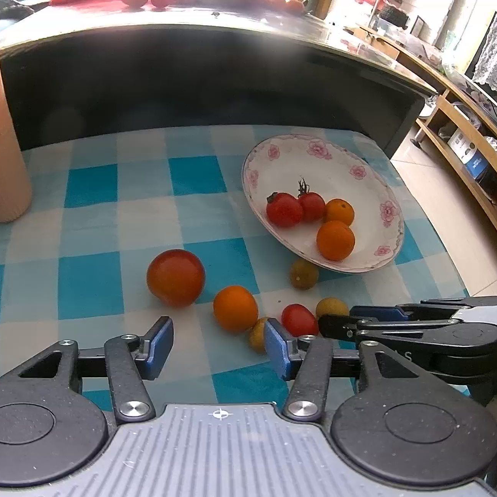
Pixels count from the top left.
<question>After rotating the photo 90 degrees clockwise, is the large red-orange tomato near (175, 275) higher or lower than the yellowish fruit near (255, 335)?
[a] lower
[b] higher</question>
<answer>b</answer>
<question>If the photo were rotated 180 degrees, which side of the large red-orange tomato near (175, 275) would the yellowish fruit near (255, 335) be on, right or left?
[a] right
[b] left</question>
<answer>b</answer>
